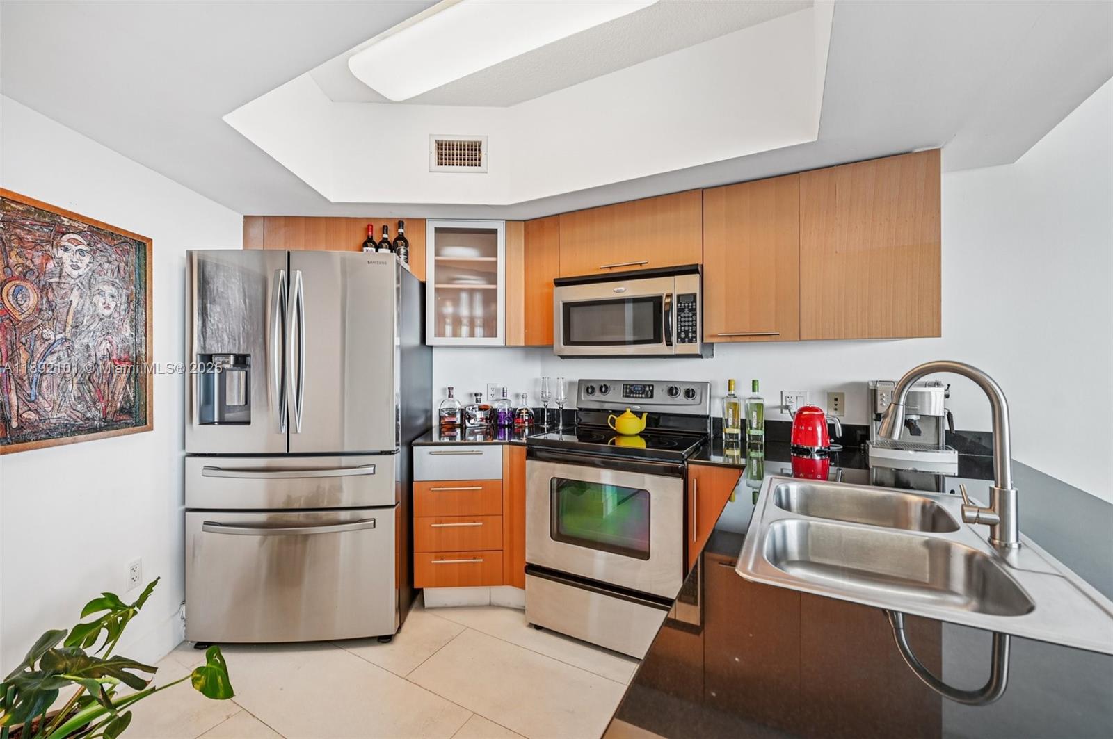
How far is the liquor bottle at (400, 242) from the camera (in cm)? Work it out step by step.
Endpoints: (402, 220), (402, 261)
Real size ≈ 21.7 cm
Apparent size = 261 - 220 = 41 px
Focal length ≈ 430 px
Depth = focal length × real size / apparent size = 430 × 21.7 / 41 = 227.6 cm
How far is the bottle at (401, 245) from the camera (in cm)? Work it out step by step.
Endpoints: (402, 220), (403, 263)
Real size ≈ 22.7 cm
Apparent size = √((403 - 402)² + (263 - 220)²) = 43 px
Depth = focal length × real size / apparent size = 430 × 22.7 / 43 = 227.0 cm
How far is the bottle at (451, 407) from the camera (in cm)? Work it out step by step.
Endpoints: (450, 386), (450, 432)
Real size ≈ 29.5 cm
Apparent size = 432 - 386 = 46 px
Depth = focal length × real size / apparent size = 430 × 29.5 / 46 = 275.8 cm
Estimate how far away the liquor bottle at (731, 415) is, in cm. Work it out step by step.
Endpoints: (732, 378), (732, 442)
Real size ≈ 32.3 cm
Apparent size = 442 - 378 = 64 px
Depth = focal length × real size / apparent size = 430 × 32.3 / 64 = 217.0 cm
